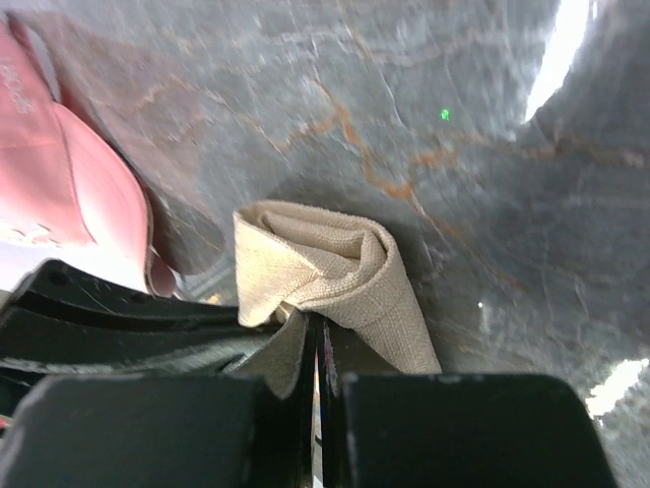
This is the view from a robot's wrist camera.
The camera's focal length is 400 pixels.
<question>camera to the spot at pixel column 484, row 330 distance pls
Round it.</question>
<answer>It's roughly 11 centimeters from the lens.</answer>
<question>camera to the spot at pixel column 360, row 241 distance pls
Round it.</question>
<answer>It's roughly 12 centimeters from the lens.</answer>
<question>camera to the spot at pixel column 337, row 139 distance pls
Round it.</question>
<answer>It's roughly 11 centimeters from the lens.</answer>
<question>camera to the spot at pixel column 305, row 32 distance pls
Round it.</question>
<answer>It's roughly 10 centimeters from the lens.</answer>
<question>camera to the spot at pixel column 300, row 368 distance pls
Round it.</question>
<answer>It's roughly 8 centimeters from the lens.</answer>
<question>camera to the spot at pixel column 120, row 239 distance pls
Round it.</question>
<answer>It's roughly 31 centimeters from the lens.</answer>
